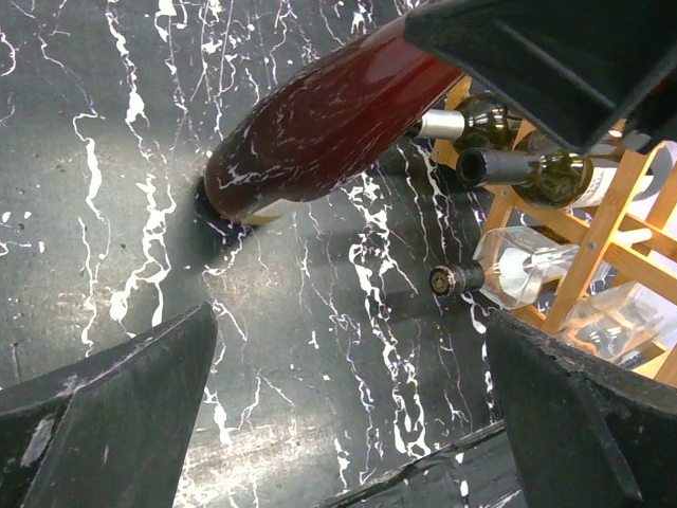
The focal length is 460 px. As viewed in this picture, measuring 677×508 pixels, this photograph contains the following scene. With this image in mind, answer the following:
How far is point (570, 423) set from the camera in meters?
0.088

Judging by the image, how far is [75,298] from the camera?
32.1cm

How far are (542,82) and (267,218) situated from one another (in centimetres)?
25.5

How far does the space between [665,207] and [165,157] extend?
480 millimetres

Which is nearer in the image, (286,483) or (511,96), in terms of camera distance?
(511,96)

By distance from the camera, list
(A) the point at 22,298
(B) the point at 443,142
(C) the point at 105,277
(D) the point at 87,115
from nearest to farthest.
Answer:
(A) the point at 22,298 < (C) the point at 105,277 < (D) the point at 87,115 < (B) the point at 443,142

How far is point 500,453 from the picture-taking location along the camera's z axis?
494 mm

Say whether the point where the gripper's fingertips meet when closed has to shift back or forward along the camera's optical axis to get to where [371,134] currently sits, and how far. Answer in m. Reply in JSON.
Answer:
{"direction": "forward", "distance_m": 0.095}

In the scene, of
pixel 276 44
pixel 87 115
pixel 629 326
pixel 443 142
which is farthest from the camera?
pixel 443 142

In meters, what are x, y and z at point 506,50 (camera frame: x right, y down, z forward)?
(0.057, -0.068, 0.152)

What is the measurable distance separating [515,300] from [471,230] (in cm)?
13.6

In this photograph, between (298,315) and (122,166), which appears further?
(298,315)

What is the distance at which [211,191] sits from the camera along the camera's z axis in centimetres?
35.0

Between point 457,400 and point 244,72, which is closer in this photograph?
point 244,72

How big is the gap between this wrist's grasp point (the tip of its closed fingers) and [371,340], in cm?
29.9

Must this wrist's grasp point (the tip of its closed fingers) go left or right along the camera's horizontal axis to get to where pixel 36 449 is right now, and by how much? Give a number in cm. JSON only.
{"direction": "left", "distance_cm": 4.7}

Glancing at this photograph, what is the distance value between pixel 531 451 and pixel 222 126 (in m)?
0.377

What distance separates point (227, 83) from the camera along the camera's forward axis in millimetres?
427

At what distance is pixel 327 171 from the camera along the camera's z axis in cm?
26.8

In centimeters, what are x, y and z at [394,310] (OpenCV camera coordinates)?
(5.7, 5.7, 46.2)

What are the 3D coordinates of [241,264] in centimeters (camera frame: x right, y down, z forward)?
(-8.1, 0.9, 39.0)

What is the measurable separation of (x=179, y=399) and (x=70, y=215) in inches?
10.55

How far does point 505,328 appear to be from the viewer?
127 mm

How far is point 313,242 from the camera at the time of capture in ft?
1.422

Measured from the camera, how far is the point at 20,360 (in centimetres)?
29.6

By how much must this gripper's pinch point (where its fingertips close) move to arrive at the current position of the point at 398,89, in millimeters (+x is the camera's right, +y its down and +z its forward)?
(26, -100, 75)

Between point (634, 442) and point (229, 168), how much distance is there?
290 mm
